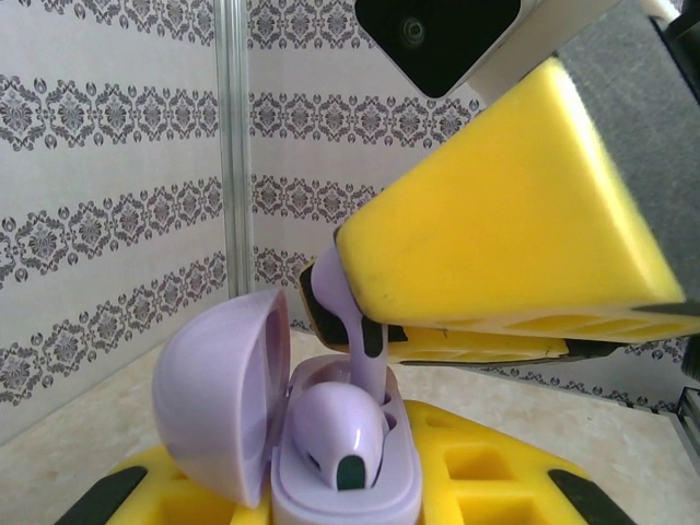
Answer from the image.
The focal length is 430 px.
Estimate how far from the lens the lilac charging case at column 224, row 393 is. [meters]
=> 0.052 meters
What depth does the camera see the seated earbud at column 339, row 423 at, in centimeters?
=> 5.8 centimeters
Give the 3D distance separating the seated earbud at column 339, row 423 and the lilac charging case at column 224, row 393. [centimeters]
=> 1.6 centimeters
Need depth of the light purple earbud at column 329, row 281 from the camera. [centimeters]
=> 6.8 centimeters
